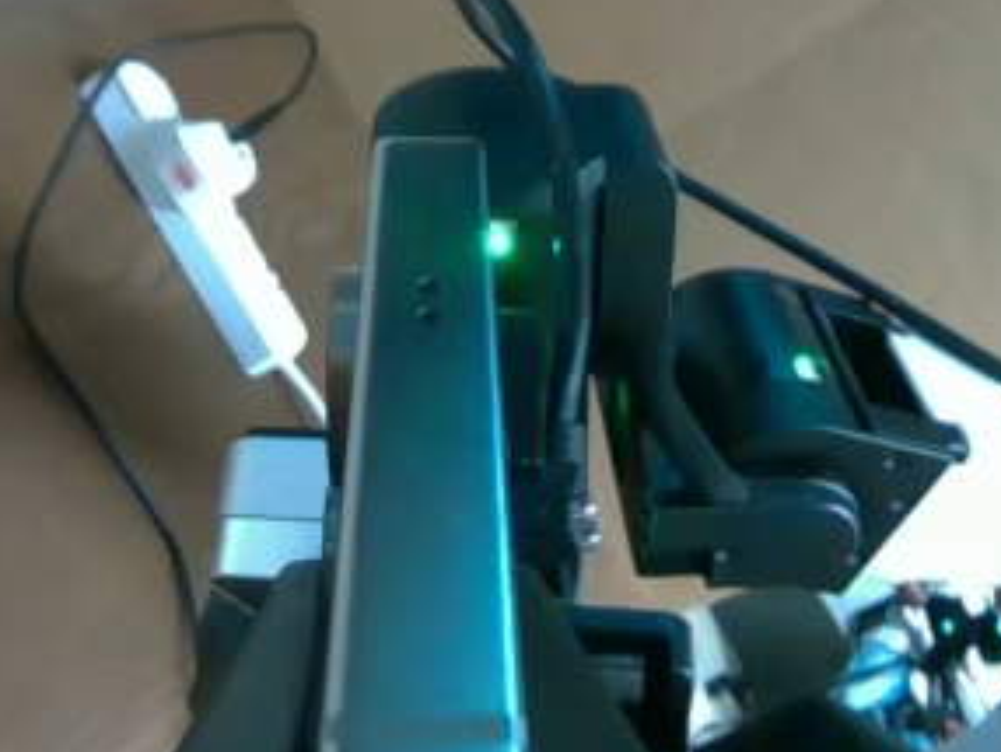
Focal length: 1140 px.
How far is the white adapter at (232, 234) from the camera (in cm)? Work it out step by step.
Actual span ≈ 20.4 cm
Endpoints: (129, 64), (301, 349)
Span in pixels = sqrt((301 - 129)^2 + (349 - 64)^2) = 333 px
Depth = focal length * actual span / span in pixels = 1140 * 20.4 / 333 = 69.8 cm
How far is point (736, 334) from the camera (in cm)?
31.0
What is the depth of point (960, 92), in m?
0.92
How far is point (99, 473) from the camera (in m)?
0.53
